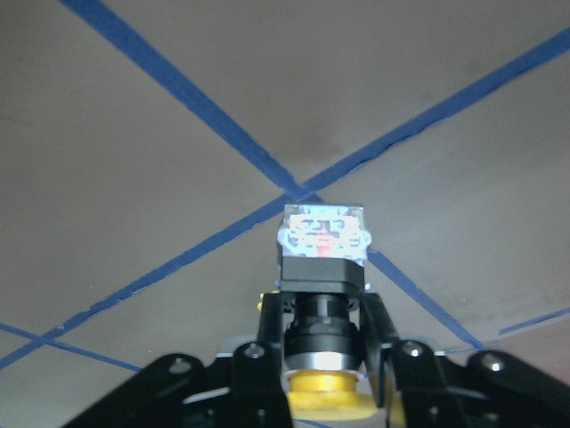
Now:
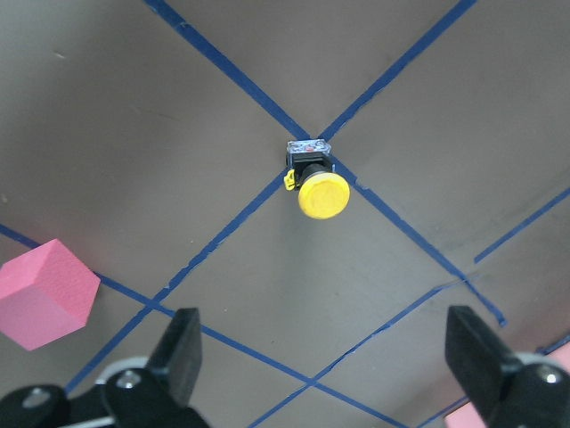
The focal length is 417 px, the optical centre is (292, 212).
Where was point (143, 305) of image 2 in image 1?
[30, 340]
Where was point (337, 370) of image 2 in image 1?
hidden
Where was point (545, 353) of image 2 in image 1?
hidden
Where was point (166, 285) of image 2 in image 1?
[60, 326]
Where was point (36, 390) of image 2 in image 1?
on the gripper
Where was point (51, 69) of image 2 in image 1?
out of view
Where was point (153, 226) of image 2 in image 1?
[24, 264]
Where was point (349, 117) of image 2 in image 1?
[370, 157]
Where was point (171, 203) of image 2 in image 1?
[48, 241]
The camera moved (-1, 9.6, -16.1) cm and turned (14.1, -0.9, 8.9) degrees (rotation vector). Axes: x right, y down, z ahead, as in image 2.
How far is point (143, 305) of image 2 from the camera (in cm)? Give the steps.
Match in image 1: (30, 340)
Lens distortion: small
Corrected for the turn = (30, 340) rotated by (-14.1, 0.9, -8.9) degrees = (40, 508)
Disparity in y = 508 - 305 = 203 px
Pixels from centre = 508 - 212 = 296 px
Depth = (focal length * move down - pixels from centre * move ahead) / disparity = (417 * 9.6 - 296 * (-16.1)) / 203 = (4003.2 - (-4765.6)) / 203 = 8768.8 / 203 = 43.2 cm
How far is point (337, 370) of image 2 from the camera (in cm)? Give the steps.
Match in image 1: hidden, so can't triangulate
Estimated depth: about 54.3 cm
